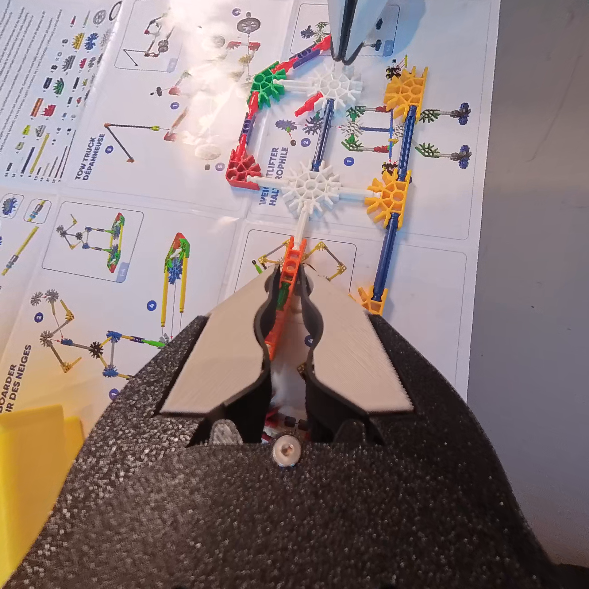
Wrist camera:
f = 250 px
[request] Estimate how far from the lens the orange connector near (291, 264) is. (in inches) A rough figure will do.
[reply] 6 inches or so.
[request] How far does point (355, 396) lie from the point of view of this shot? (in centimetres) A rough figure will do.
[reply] 7 centimetres or so.
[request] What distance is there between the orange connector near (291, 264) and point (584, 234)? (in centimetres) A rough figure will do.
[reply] They're about 17 centimetres apart.
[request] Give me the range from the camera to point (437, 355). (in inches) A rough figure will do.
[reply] I'd say 5 inches.
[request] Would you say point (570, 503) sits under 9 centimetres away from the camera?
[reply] No.
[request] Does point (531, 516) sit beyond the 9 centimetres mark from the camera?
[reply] Yes.
